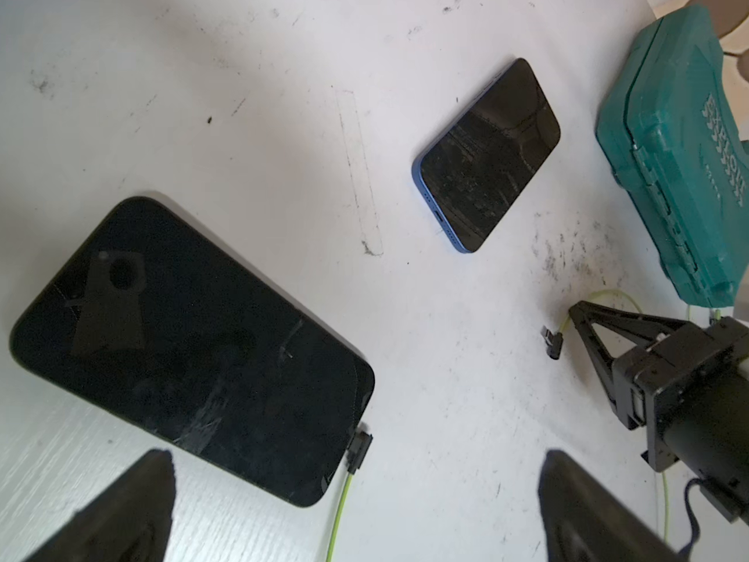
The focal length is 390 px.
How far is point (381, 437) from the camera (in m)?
0.217
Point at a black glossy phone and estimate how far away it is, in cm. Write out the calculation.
Location: (151, 328)
Edges: (61, 269), (357, 424)
Span in the image = sqrt((357 - 61)**2 + (424 - 269)**2) = 334 px
True span ~ 14.6 cm
Depth = focal length * true span / span in the image = 390 * 14.6 / 334 = 17.0 cm
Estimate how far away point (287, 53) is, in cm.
20.5
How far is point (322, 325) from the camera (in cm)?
20.3
